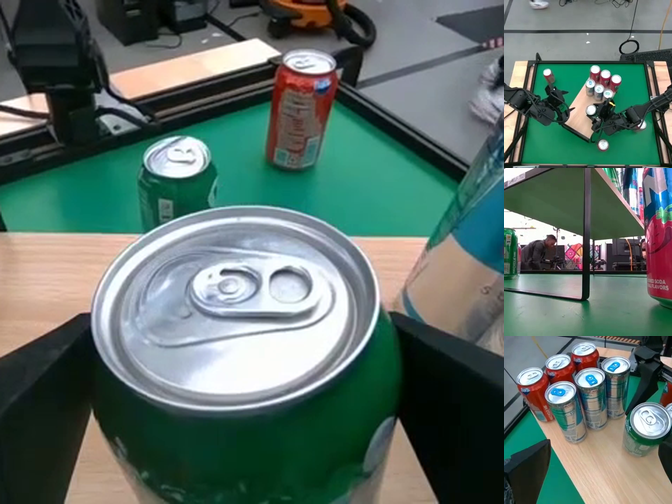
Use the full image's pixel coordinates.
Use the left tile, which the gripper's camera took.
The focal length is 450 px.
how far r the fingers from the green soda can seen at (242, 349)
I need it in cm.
2.8 cm.

